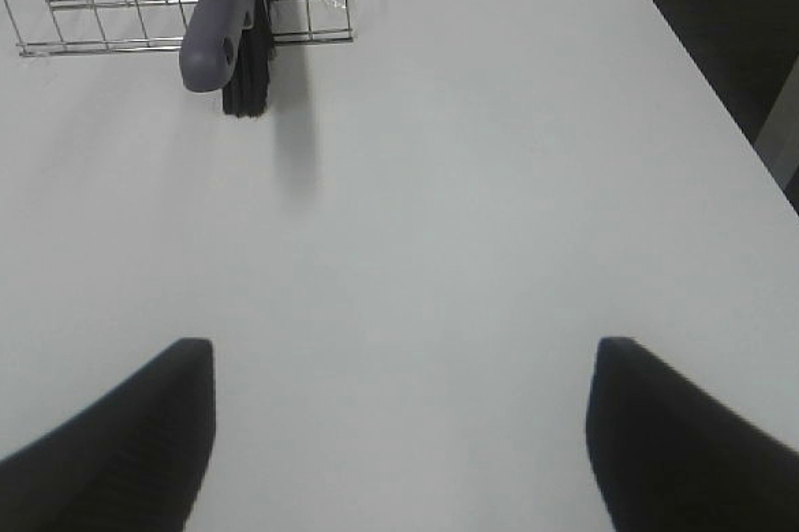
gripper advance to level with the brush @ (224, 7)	356 mm.
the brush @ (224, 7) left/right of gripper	Left.
